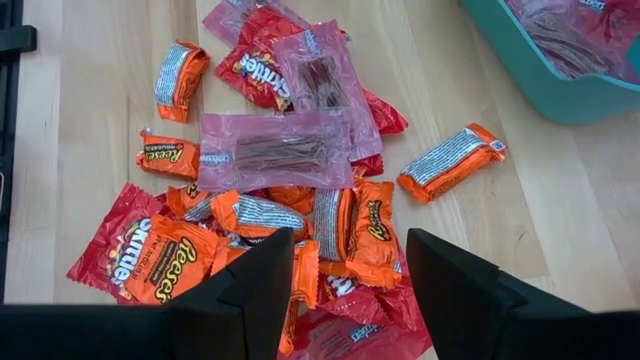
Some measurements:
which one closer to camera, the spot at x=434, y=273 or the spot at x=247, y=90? the spot at x=434, y=273
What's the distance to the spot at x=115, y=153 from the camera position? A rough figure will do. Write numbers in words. eleven inches
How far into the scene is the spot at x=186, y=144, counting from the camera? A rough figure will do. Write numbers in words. ten inches
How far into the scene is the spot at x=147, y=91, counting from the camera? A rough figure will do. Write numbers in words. eleven inches
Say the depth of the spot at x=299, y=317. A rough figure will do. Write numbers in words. nine inches
